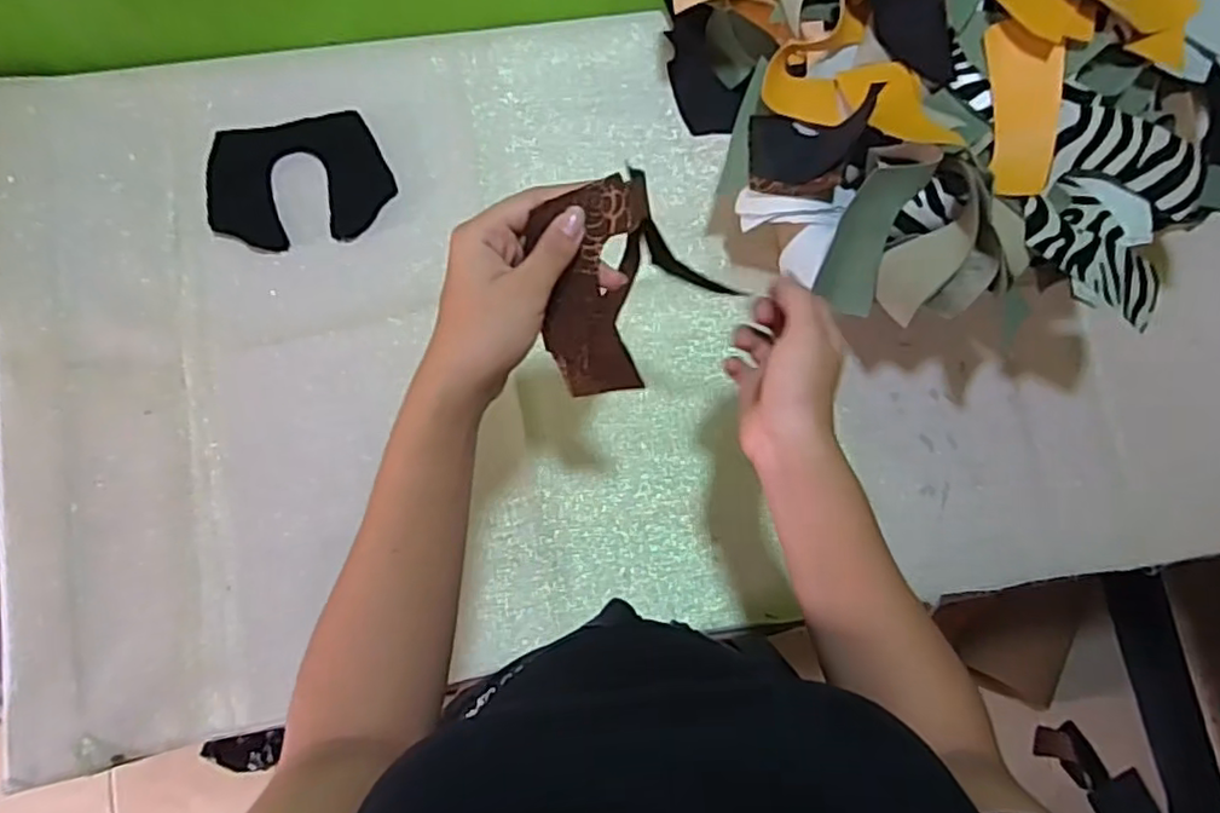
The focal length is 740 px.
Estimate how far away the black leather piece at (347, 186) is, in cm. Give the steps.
Edges: (205, 184), (396, 184)
Real span ≈ 17.4 cm
Span in pixels = 396 - 205 = 191 px
Depth = focal length * real span / span in pixels = 740 * 17.4 / 191 = 67.4 cm
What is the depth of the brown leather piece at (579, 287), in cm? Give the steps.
Edges: (588, 183), (586, 397)
Real span ≈ 11.9 cm
Span in pixels = sqrt((588 - 586)^2 + (397 - 183)^2) = 214 px
Depth = focal length * real span / span in pixels = 740 * 11.9 / 214 = 41.1 cm
